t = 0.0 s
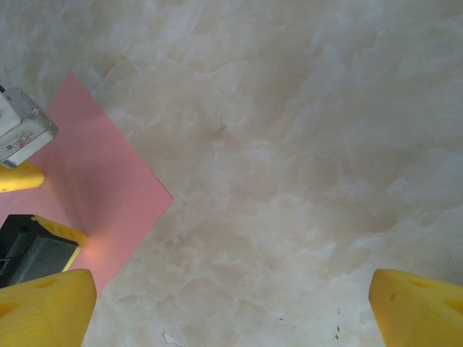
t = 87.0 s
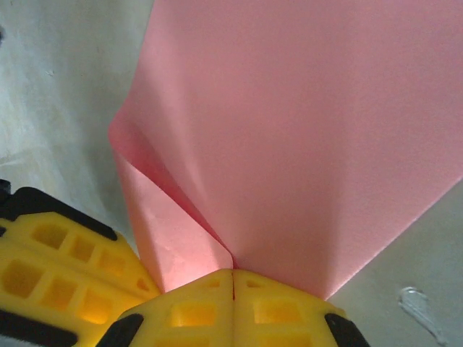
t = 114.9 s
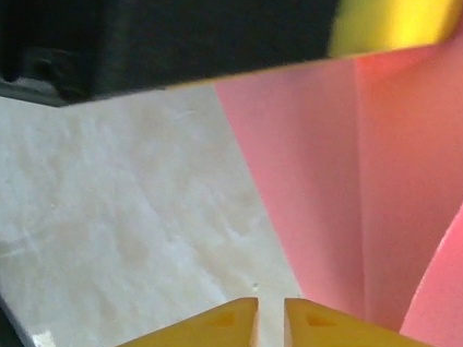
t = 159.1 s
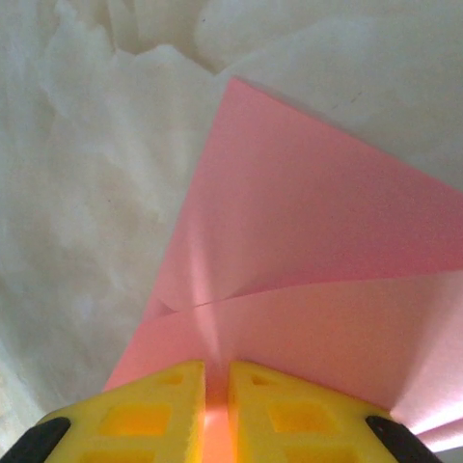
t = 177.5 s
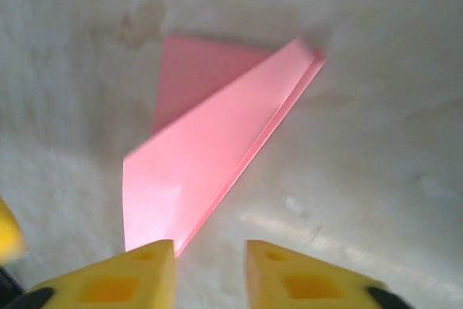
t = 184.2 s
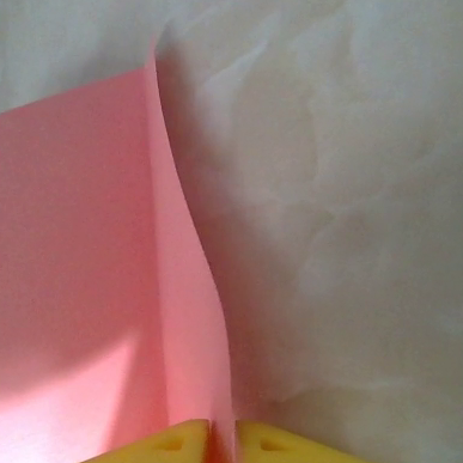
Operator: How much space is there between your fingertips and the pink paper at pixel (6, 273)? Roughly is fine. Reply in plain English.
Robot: 6 cm away.
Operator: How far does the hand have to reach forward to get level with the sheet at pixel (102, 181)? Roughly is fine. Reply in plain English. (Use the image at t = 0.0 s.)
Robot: Something like 16 cm.
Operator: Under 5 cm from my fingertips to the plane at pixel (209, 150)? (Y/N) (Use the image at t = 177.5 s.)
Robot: N
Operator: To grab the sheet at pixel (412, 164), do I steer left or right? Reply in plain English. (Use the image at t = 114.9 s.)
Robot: Pretty sure it's right.
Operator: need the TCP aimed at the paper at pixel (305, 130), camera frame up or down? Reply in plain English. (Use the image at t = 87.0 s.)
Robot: Shift up, then it points at the paper at pixel (305, 130).
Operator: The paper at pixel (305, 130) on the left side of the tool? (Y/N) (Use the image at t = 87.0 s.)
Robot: N
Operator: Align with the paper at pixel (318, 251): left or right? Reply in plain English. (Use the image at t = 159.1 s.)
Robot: I'm going with right.
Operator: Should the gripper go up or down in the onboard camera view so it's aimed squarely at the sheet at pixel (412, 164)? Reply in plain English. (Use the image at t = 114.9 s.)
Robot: Up, in its own frame.
